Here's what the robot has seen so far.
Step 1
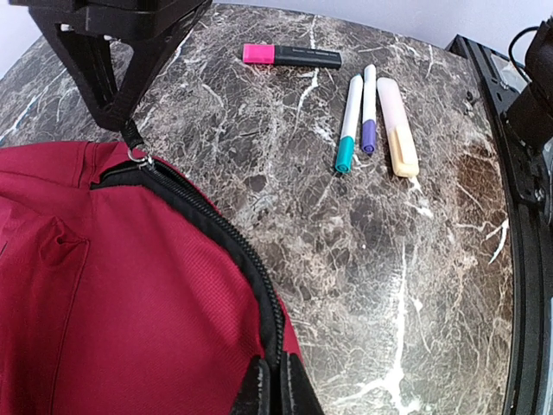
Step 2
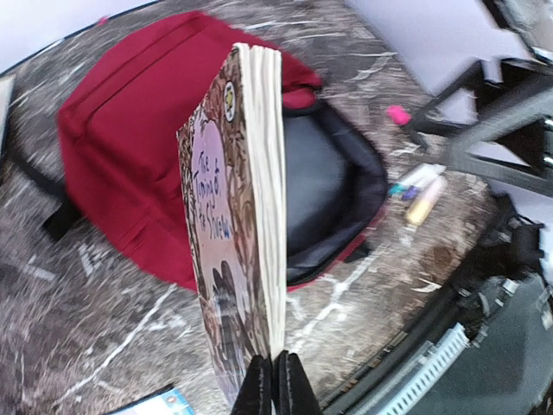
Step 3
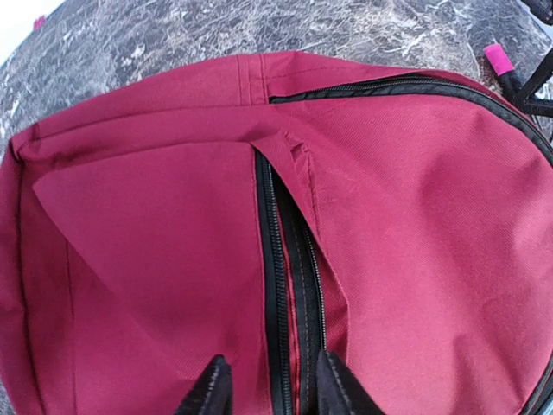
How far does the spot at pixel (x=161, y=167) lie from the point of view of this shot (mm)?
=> 159
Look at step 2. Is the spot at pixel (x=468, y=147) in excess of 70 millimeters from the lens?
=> yes
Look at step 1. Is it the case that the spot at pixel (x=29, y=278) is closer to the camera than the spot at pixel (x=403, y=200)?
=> yes
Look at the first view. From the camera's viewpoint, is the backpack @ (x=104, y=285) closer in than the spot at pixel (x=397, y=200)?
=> yes
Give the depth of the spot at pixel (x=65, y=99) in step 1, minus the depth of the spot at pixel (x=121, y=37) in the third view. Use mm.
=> 43
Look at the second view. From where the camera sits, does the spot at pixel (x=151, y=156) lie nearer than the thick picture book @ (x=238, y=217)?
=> no
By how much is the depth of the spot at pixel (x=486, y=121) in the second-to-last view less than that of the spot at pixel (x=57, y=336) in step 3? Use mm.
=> 42
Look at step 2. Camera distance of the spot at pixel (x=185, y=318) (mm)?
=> 329
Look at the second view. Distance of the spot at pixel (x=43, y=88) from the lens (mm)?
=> 355
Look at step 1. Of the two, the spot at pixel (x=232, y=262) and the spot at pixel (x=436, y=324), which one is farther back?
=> spot at pixel (x=436, y=324)
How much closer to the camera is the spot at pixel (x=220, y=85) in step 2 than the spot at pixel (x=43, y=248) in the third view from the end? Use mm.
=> 63
